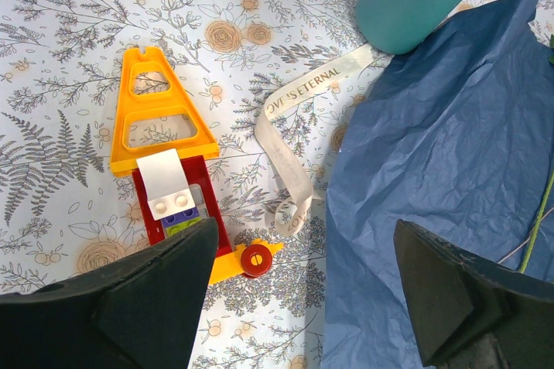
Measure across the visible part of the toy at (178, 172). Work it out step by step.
True size ~ 8.4 cm
Edges: (138, 198), (218, 147)
Size in pixels = sqrt((218 - 138)**2 + (198 - 147)**2) = 95 px
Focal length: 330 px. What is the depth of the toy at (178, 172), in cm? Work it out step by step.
Distance from the camera = focal length * true size / size in pixels = 330 * 8.4 / 95 = 29.2 cm
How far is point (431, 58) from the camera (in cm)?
37.7
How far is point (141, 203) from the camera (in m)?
0.289
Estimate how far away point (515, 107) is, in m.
0.471
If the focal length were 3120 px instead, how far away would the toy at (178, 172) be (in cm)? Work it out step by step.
Distance from the camera = focal length * true size / size in pixels = 3120 * 8.4 / 95 = 275.9 cm
